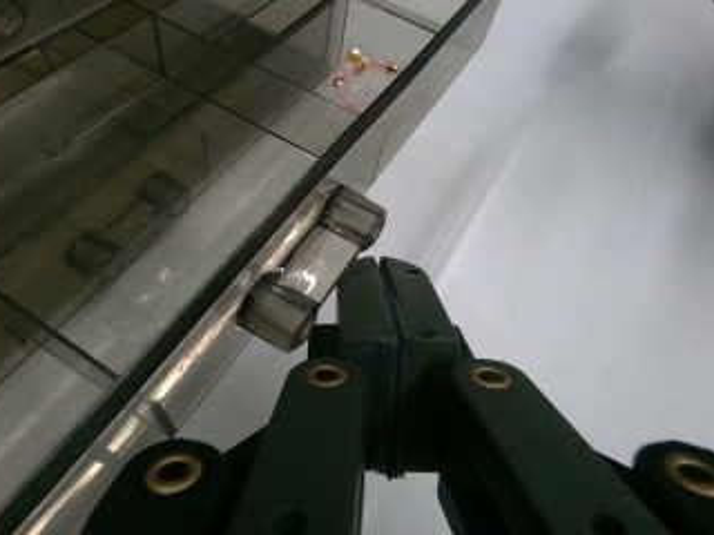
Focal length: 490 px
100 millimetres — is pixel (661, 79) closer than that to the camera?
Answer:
no
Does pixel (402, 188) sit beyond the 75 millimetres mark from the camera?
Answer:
yes
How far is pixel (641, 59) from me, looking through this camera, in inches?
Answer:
The depth is 10.0 inches.
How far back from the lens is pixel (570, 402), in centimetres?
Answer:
14.7 centimetres or so.
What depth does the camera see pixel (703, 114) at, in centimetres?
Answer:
It's roughly 23.6 centimetres from the lens.
